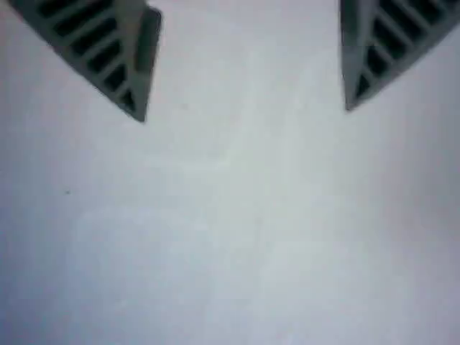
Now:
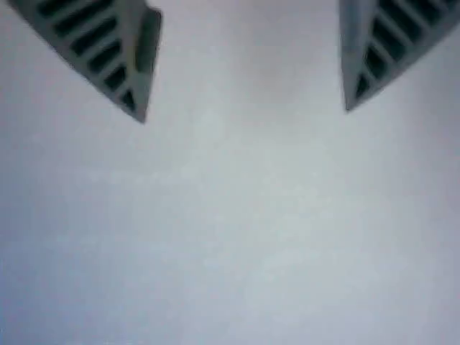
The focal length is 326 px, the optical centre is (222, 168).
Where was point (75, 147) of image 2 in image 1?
[105, 136]
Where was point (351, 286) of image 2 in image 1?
[299, 257]
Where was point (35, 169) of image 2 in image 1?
[74, 153]
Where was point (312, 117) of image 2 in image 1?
[293, 128]
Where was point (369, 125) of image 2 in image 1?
[335, 140]
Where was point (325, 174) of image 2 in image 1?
[295, 177]
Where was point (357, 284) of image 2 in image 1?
[303, 256]
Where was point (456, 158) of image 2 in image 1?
[393, 173]
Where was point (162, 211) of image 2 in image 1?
[173, 195]
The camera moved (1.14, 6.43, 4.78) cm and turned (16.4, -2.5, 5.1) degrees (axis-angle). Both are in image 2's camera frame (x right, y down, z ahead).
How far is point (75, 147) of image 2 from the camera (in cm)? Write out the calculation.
Match in image 1: (105, 136)
Lens distortion: small
Corrected for the turn = (105, 136) rotated by (-16.4, 2.5, -5.1) degrees = (121, 240)
Shift in y = 240 - 147 = 93 px
Pixels from centre = 240 - 168 = 72 px
Depth = (focal length · move down - pixels from centre · move ahead) / shift = (326 · 6.43 - 72 · 4.78) / 93 = (2096.18 - 344.16) / 93 = 1752.02 / 93 = 18.8 cm
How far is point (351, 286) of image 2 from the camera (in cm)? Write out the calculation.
Match in image 1: (299, 257)
Lens distortion: small
Corrected for the turn = (299, 257) rotated by (-16.4, 2.5, -5.1) degrees = (339, 361)
Shift in y = 361 - 286 = 75 px
Pixels from centre = 361 - 168 = 193 px
Depth = (focal length · move down - pixels from centre · move ahead) / shift = (326 · 6.43 - 193 · 4.78) / 75 = (2096.18 - 922.54) / 75 = 1173.64 / 75 = 15.6 cm
